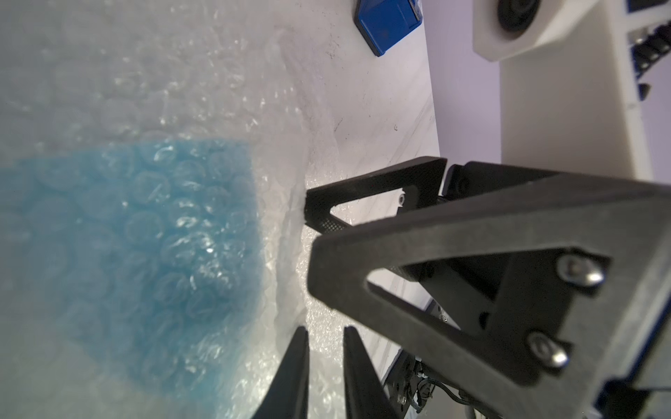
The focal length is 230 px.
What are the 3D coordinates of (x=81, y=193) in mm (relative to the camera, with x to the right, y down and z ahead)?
(-123, -6, 115)

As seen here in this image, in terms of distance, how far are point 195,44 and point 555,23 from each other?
7.38 inches

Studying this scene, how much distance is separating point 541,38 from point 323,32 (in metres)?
0.219

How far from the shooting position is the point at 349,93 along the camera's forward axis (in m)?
0.279

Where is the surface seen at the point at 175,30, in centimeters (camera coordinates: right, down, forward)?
(-9.8, -10.3, 14.7)

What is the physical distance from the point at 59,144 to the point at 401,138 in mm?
367

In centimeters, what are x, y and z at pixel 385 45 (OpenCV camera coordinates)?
(7.2, -19.9, 31.0)

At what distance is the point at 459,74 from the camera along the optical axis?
51.1cm

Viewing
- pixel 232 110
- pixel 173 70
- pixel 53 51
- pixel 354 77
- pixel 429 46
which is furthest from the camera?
pixel 429 46

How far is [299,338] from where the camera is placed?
86 millimetres

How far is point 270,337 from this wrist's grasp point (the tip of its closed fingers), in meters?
0.120

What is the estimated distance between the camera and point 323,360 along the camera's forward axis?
0.770 ft

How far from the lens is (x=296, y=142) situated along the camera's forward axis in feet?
0.714

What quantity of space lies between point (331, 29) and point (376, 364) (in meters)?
0.383

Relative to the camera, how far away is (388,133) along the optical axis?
13.70 inches

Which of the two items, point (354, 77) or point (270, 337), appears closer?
point (270, 337)

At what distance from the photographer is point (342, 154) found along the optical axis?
0.266m

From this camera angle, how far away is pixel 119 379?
4.89 inches

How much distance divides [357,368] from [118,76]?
175 millimetres

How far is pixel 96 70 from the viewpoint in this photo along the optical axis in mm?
121

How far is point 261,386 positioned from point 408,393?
0.889ft

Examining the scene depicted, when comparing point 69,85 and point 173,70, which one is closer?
point 69,85

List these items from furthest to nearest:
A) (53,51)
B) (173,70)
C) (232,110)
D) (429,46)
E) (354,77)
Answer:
(429,46) > (354,77) > (232,110) > (173,70) > (53,51)

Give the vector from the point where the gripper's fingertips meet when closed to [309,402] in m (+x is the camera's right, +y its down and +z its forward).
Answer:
(-0.020, 0.121, 0.124)

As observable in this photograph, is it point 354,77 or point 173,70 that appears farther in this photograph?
point 354,77

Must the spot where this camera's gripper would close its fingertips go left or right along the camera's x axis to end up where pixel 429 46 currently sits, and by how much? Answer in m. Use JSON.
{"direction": "right", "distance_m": 0.215}

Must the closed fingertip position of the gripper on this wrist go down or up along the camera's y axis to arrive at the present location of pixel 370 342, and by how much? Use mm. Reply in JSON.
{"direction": "down", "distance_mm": 112}
